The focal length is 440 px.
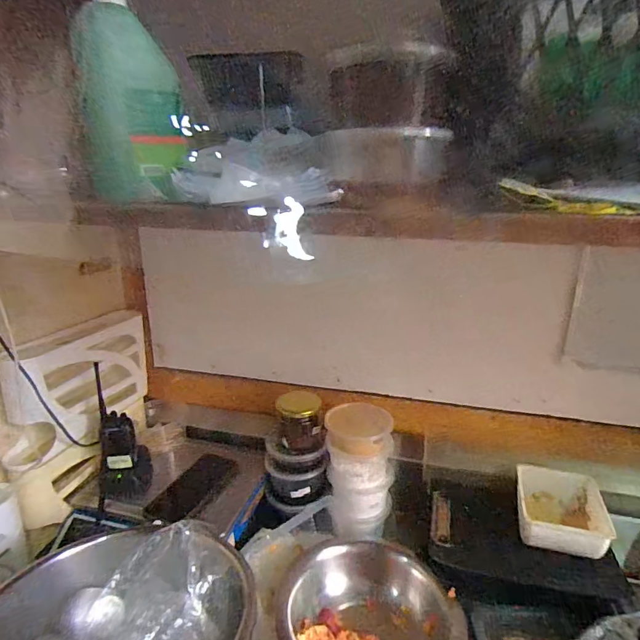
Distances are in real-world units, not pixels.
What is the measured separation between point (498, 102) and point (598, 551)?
0.587 meters

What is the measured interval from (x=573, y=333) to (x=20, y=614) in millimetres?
837

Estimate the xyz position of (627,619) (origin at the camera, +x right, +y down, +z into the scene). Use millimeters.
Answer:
(341, 332, 483)

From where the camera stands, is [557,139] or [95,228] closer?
[557,139]

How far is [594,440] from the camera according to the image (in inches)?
29.04

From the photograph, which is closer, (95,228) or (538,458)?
(538,458)

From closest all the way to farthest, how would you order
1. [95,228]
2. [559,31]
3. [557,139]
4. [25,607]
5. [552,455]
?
[559,31]
[557,139]
[25,607]
[552,455]
[95,228]

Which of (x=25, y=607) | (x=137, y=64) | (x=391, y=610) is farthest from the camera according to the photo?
(x=391, y=610)

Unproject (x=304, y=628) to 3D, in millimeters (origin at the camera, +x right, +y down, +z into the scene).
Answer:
(-21, 415, 587)

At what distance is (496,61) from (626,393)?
612 millimetres

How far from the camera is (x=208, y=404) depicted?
939 mm

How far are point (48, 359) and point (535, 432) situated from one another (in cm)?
81.8

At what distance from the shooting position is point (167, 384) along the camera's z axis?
3.079 feet

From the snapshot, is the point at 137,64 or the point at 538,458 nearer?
the point at 137,64

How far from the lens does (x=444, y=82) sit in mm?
362

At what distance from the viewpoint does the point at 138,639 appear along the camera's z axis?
41.0 cm

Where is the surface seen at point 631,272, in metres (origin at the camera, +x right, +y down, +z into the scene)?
(0.468, -0.071, 0.655)

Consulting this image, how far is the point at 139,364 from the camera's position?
902 millimetres

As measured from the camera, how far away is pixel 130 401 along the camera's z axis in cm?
87.0

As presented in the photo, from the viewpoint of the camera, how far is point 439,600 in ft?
1.951

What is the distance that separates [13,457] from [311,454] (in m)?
0.482

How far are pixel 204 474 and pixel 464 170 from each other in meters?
0.669

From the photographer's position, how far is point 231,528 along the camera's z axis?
0.688 m
